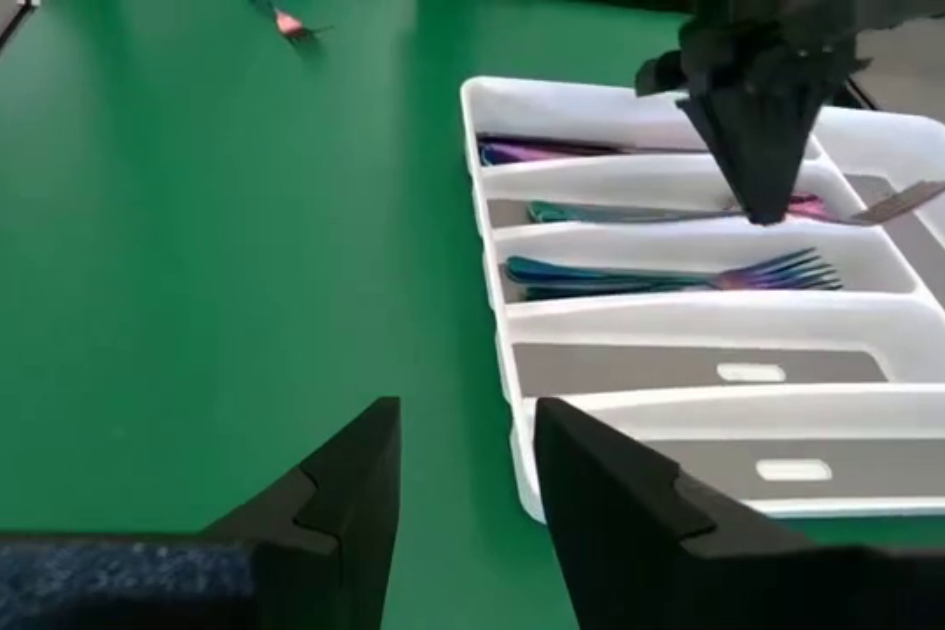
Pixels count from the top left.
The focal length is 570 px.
The distance from the fingertips to the fork at (x=795, y=270) is 35 cm.
